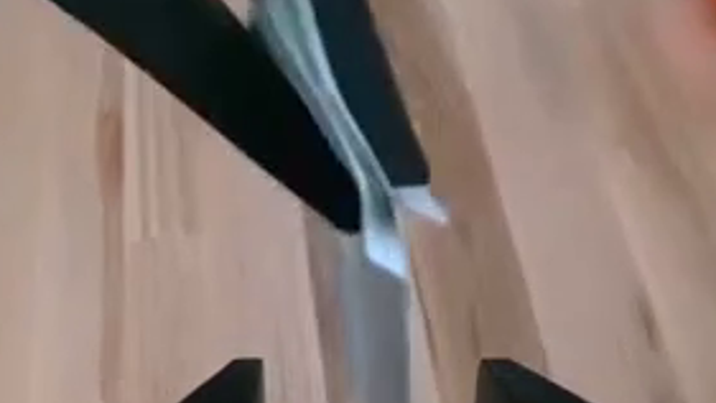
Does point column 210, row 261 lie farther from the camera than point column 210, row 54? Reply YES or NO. YES
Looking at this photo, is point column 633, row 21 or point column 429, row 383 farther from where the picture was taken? Point column 633, row 21, it's more distant.
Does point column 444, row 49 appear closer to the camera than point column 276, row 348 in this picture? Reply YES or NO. NO
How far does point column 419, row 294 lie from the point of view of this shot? Roughly 34.6 centimeters from the viewpoint.
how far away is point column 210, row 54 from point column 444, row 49 Looks like 34.7 centimeters.
